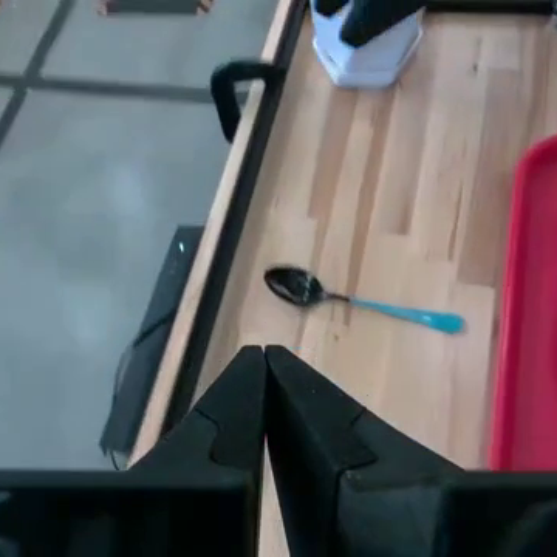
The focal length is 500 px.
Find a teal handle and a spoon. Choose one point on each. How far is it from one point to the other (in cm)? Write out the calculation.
Teal handle: at (443, 322), depth ≈ 50.1 cm
Spoon: at (296, 285), depth ≈ 54.5 cm
Offset in the image plane ≈ 14.6 cm
Depth offset = 54.5 - 50.1 = 4.4 cm
Total distance = √(offset in the image plane² + depth offset²) = √(14.6² + 4.4²) = 15.2 cm
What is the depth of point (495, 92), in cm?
59.4
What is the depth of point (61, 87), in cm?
199.8
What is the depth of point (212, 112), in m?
1.792
